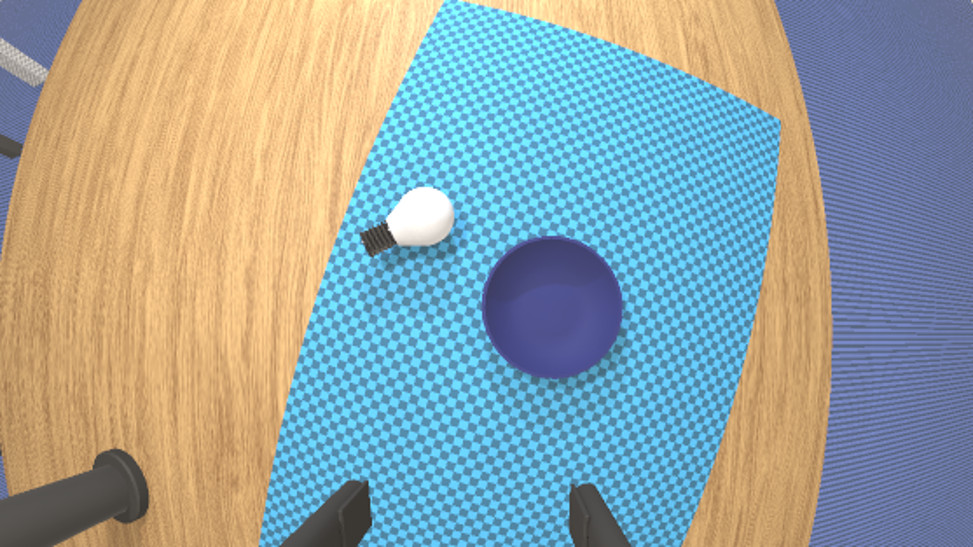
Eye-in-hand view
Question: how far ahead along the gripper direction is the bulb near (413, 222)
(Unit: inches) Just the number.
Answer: 8.0

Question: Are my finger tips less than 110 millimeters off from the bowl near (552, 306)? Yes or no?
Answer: no

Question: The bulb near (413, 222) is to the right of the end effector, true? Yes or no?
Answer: no

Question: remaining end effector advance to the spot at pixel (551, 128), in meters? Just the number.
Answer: 0.260

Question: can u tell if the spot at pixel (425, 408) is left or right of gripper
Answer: left

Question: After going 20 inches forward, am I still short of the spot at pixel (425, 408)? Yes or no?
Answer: no

